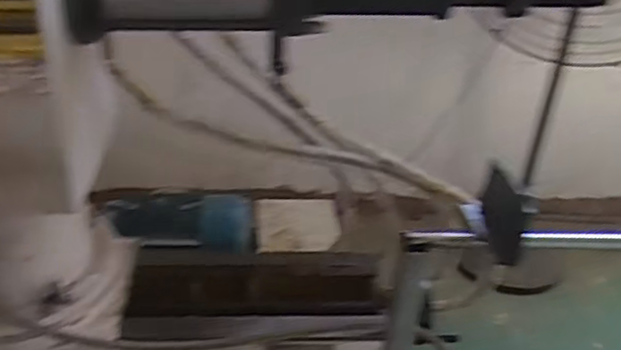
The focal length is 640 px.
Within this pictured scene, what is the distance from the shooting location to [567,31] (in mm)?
2076

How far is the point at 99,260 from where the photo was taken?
1.296m

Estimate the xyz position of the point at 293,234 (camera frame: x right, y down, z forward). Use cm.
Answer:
(-5.1, 17.0, 181.0)

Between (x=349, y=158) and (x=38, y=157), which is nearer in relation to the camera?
(x=38, y=157)

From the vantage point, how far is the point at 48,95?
0.919 meters

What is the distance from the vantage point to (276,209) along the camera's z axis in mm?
1848

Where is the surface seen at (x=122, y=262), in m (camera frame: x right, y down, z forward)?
(-0.402, 0.187, 1.334)

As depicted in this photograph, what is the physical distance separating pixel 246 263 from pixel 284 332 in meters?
0.211

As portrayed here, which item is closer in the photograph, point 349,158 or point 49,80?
point 49,80

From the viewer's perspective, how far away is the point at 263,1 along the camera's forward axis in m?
1.000

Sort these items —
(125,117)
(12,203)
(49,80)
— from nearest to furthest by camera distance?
(49,80) < (12,203) < (125,117)

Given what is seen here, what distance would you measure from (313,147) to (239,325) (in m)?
0.447

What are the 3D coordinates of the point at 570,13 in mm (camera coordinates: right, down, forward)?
(798, -496, 2022)

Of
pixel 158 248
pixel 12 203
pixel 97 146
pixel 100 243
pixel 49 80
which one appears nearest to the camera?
pixel 49 80

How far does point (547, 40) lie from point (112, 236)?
1536 mm

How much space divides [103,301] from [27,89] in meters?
0.501

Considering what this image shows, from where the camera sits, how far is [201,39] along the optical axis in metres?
1.432

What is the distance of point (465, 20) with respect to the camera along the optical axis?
225.2 cm

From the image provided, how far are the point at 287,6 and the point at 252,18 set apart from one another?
59 mm

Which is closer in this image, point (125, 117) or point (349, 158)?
point (349, 158)

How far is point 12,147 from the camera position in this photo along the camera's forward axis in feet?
3.178

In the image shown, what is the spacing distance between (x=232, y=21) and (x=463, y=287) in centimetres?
109.2

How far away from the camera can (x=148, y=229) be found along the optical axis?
164.6cm
